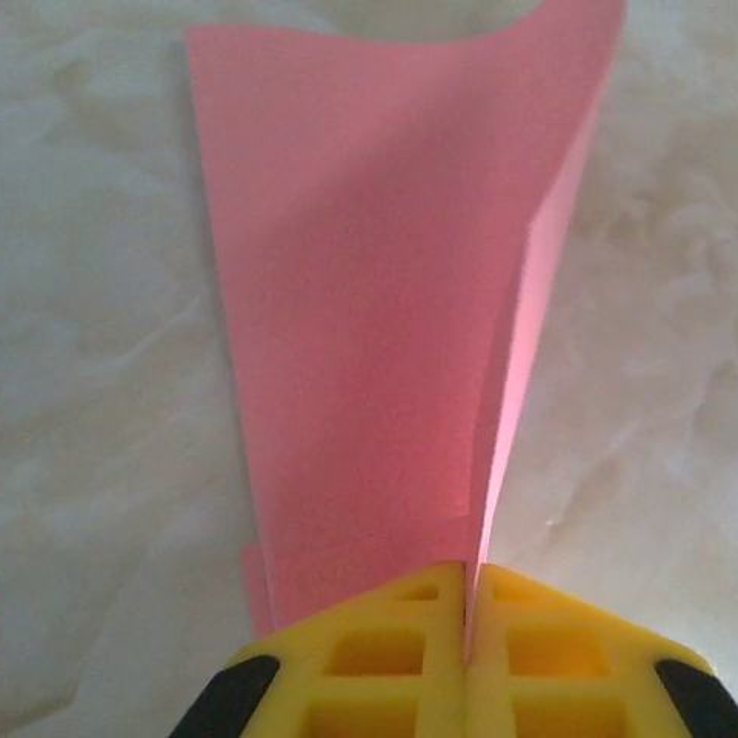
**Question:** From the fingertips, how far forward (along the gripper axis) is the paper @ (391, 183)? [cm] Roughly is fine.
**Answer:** around 6 cm

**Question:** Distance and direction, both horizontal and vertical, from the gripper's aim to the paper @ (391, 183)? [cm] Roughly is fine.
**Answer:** 2 cm to the left, then 5 cm up

